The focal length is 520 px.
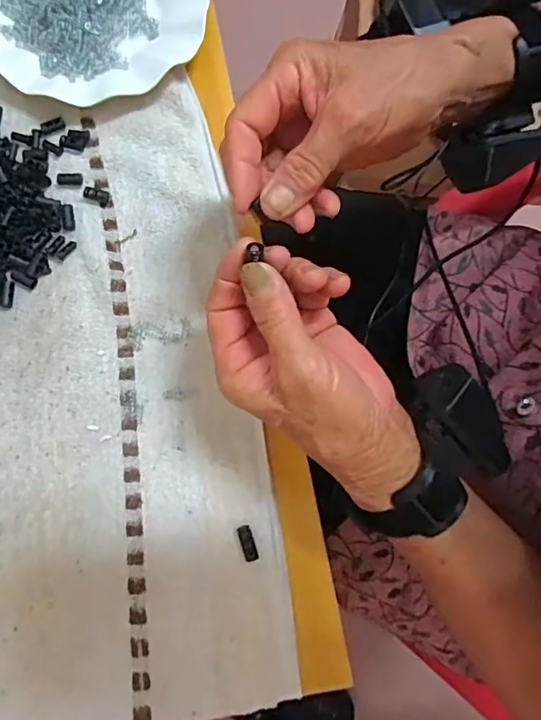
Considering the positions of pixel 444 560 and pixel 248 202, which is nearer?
pixel 248 202

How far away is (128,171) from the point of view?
37.3 cm

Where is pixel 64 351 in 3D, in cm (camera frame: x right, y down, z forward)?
(-14.8, -0.7, 35.7)

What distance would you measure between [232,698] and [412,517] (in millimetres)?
167

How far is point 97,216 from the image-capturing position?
1.212ft

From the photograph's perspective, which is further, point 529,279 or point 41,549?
point 529,279

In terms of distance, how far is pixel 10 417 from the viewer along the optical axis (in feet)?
1.136

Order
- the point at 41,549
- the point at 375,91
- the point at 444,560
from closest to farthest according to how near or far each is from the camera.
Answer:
the point at 375,91, the point at 444,560, the point at 41,549

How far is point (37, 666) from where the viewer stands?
1.089 feet

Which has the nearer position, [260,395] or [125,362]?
[260,395]

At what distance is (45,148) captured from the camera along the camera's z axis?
0.365 m

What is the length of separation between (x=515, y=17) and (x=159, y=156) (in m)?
0.239

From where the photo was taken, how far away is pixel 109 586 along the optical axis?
0.345 m

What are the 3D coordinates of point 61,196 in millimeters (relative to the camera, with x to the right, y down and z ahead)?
(-159, -124, 366)

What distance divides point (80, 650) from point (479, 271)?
0.411 m

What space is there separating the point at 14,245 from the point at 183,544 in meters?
0.237

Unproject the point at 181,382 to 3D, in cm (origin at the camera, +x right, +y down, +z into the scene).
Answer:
(-6.4, 1.4, 36.3)

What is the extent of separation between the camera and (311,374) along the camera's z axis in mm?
259

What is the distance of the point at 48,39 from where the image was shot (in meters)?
0.365

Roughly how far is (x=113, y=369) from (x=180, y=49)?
246mm

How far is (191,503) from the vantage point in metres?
0.357

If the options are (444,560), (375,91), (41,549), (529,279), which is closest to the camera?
(375,91)

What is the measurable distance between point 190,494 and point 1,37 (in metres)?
0.372
